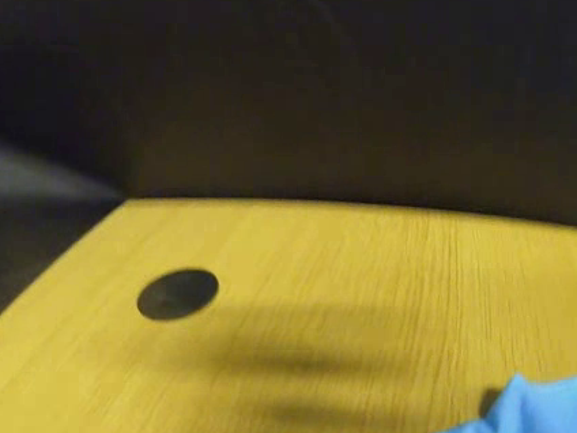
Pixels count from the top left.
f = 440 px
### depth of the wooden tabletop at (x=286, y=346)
20.6 cm

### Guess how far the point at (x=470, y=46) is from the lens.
20.4 cm

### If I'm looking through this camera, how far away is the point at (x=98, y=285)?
27.2 cm

